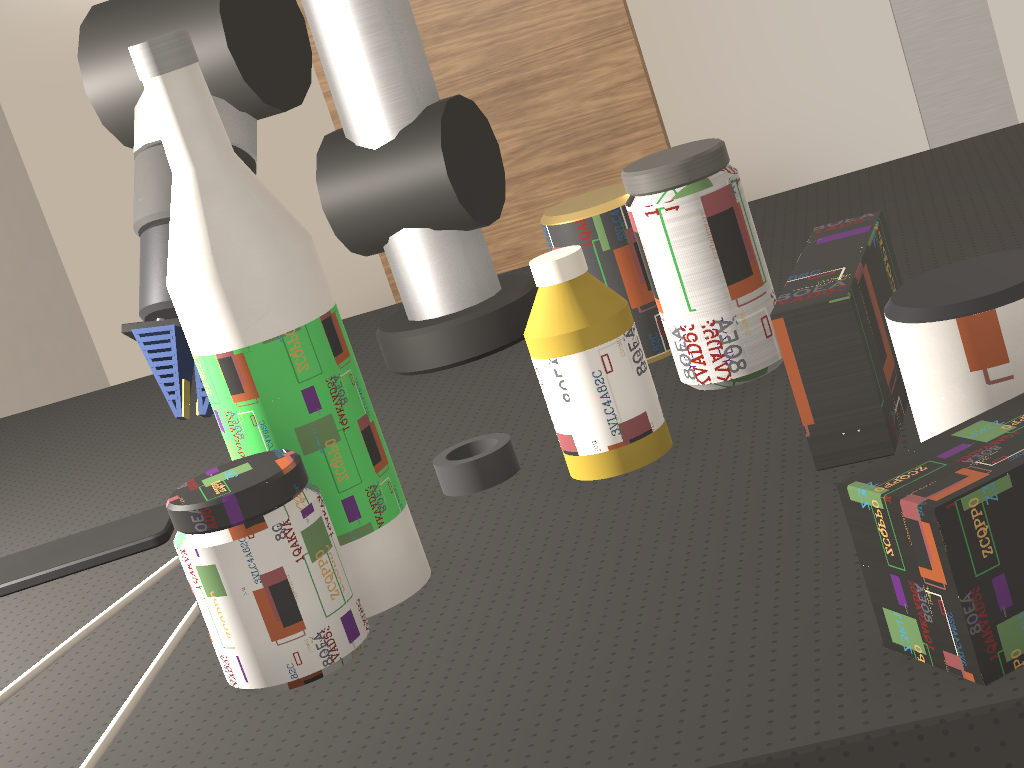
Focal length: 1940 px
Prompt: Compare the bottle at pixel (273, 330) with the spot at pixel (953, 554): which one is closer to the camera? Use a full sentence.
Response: Of the spot at pixel (953, 554) and the bottle at pixel (273, 330), the one nearer the lens is the spot at pixel (953, 554).

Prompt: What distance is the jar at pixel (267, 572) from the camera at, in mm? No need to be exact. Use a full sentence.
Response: As far as I can tell, the jar at pixel (267, 572) is 891 mm from the camera.

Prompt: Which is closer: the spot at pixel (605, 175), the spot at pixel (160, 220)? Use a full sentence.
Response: Measured from the camera, the closer of the spot at pixel (605, 175) and the spot at pixel (160, 220) is the spot at pixel (160, 220).

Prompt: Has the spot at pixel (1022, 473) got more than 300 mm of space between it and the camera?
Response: yes

